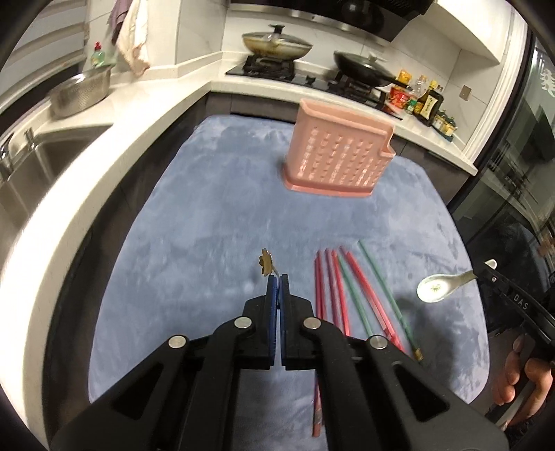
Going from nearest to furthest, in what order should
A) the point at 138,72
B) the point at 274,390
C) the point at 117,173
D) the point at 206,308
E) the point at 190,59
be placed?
the point at 274,390
the point at 206,308
the point at 117,173
the point at 138,72
the point at 190,59

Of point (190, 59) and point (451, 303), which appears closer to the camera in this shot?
point (451, 303)

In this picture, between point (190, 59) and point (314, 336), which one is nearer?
point (314, 336)

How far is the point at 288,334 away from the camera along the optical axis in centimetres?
7.6

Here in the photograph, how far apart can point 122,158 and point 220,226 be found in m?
0.208

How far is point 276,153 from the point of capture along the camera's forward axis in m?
0.433

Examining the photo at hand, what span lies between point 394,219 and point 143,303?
446 mm

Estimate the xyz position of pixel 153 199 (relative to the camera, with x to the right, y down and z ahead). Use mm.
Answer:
(-203, -42, 303)

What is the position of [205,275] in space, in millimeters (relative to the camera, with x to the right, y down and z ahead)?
(-90, 62, 249)

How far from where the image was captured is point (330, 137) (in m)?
0.290

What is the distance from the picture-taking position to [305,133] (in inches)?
11.45

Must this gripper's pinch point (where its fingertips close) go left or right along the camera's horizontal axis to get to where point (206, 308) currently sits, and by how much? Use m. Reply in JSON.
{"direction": "left", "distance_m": 0.082}

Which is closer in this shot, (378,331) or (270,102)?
(378,331)

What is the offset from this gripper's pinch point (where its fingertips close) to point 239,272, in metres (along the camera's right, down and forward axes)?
(-0.048, 0.025, 0.131)

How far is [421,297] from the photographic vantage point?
229mm

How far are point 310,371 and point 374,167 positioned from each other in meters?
0.339

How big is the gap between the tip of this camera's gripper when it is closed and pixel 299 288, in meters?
0.143

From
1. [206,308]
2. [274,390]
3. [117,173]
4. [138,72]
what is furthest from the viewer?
[138,72]

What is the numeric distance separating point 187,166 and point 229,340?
36.2 cm

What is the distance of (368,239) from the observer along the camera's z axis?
33.6cm

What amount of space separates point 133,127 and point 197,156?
6.15 inches

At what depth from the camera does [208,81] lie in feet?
1.846

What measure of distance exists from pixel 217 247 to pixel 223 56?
1208 mm

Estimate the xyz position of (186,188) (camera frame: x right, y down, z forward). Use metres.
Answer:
(-0.152, -0.060, 0.329)

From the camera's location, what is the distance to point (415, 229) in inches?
14.90

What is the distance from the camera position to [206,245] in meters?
0.275

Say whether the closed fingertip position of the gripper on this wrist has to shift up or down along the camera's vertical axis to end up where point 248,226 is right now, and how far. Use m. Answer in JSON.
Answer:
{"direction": "up", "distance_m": 0.034}
